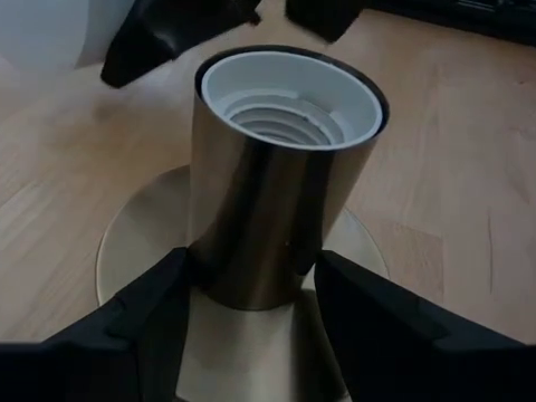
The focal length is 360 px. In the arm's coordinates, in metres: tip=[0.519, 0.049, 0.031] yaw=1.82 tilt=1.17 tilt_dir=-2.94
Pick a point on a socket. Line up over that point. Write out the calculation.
Socket: pixel (284, 201)
Spot straight below the gripper: (244, 293)
Offset right in the image: about 0.000 m
Offset up in the image: about -0.008 m, ignoring height (the point only appears above the landing spot because of the viewpoint)
Image right, in the arm's axes = (cos(yaw), sin(yaw)) = (cos(1.82), sin(1.82)) = (-0.247, 0.969)
Image up, in the arm's axes = (-sin(yaw), cos(yaw)) = (-0.969, -0.247)
Move = offset right * image right + offset up * image up = 0.000 * (-0.247, 0.969) + (-0.008) * (-0.969, -0.247) = (0.008, 0.002) m
New position = tip + move = (0.519, 0.049) + (0.008, 0.002) = (0.527, 0.051) m
Length of the move = sqrt(0.008^2 + 0.002^2) = 0.008 m
Lined up before moving (within 0.02 m)? 0.008 < 0.02, so yes
